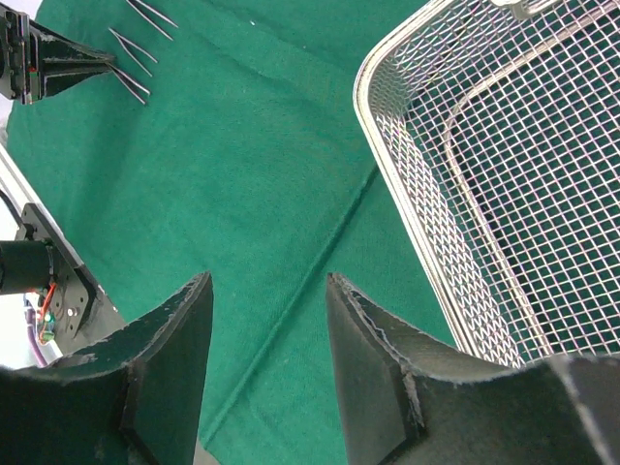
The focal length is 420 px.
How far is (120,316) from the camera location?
0.41 meters

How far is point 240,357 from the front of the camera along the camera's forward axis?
0.32 meters

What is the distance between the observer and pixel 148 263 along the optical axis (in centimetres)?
38.5

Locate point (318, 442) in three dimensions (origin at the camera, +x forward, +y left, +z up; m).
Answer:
(0.281, -0.005, -0.141)

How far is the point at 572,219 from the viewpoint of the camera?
21.0 cm

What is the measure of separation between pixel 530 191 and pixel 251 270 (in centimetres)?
18.9

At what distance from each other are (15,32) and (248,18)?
205 mm

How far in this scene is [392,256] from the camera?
0.26m

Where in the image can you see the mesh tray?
[542, 145]

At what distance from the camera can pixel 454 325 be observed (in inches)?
6.95

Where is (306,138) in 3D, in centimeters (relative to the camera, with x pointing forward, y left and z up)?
(29.1, 0.3, 6.5)

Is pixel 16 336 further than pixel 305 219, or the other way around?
pixel 16 336

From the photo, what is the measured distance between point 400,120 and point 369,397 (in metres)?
0.18

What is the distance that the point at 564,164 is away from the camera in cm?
21.0

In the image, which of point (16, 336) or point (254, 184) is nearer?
point (254, 184)

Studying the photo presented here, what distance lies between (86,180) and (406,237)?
1.220 feet

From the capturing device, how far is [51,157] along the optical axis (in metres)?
0.50

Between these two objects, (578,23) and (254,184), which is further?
(254,184)
